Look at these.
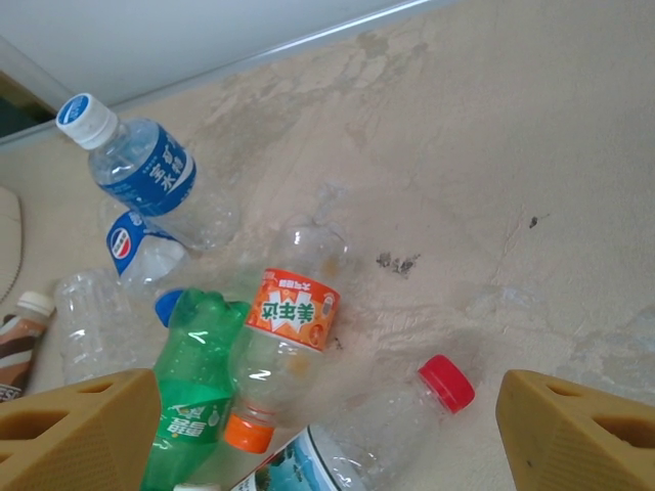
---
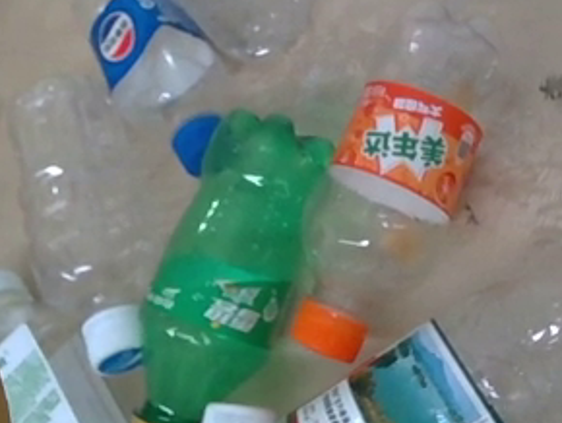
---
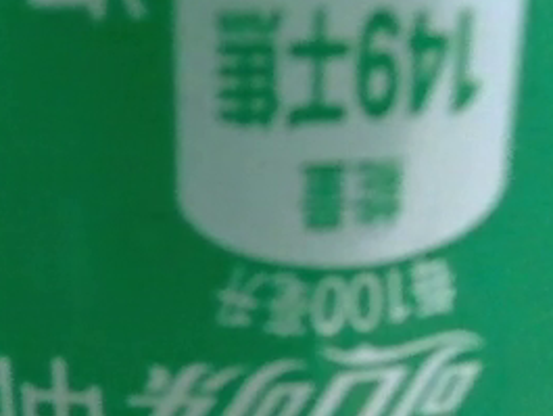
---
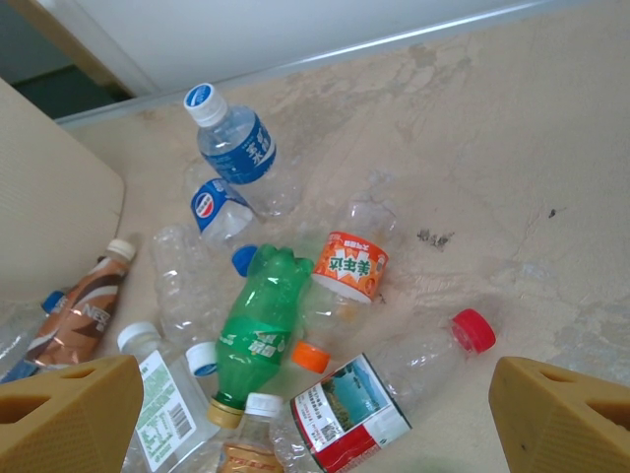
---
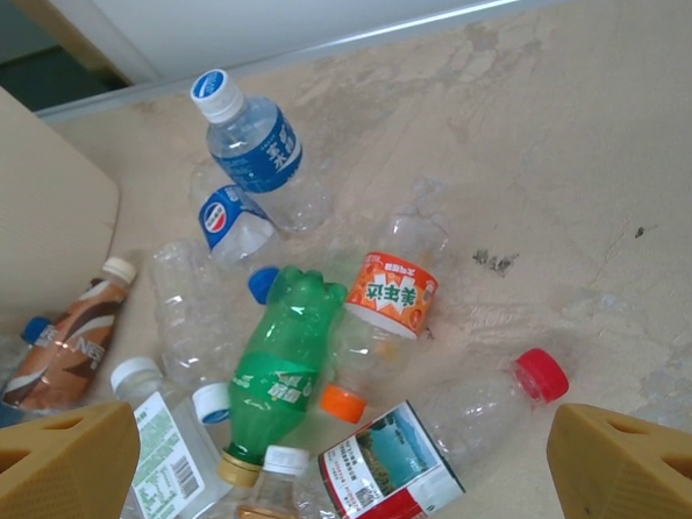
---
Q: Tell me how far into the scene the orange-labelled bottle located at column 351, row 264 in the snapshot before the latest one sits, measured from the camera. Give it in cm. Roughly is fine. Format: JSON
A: {"estimate_cm": 32}
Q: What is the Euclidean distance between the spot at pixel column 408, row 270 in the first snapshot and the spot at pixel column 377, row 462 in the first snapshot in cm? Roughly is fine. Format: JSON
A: {"estimate_cm": 13}
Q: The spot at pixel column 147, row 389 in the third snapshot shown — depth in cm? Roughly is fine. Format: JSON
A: {"estimate_cm": 5}
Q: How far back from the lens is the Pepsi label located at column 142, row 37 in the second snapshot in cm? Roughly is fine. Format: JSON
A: {"estimate_cm": 41}
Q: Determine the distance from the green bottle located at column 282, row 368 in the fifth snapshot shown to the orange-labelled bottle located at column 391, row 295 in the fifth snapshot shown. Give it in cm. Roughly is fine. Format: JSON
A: {"estimate_cm": 9}
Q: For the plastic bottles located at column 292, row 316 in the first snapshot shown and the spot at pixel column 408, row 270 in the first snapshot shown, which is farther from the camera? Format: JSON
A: {"estimate": "spot at pixel column 408, row 270 in the first snapshot shown"}
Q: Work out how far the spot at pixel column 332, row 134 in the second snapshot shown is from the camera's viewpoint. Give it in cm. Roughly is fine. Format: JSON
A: {"estimate_cm": 40}
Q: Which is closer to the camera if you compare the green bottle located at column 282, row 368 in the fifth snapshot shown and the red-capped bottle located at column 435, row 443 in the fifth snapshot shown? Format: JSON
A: {"estimate": "red-capped bottle"}
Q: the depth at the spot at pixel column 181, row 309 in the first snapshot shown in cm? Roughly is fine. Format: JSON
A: {"estimate_cm": 30}
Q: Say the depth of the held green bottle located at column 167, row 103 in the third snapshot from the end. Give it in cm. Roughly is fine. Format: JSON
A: {"estimate_cm": 4}
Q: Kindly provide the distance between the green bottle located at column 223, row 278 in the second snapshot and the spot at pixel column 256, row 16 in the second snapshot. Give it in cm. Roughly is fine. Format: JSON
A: {"estimate_cm": 15}
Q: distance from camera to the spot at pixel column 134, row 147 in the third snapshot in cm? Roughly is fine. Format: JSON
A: {"estimate_cm": 4}
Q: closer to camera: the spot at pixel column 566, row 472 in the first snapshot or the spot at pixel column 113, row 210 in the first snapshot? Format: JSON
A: {"estimate": "spot at pixel column 566, row 472 in the first snapshot"}
